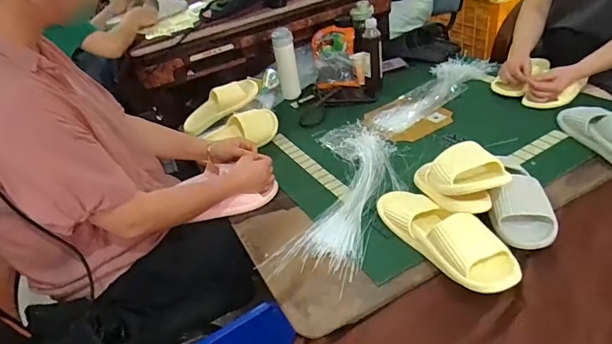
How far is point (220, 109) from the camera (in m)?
1.224
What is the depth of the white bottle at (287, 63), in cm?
136.1
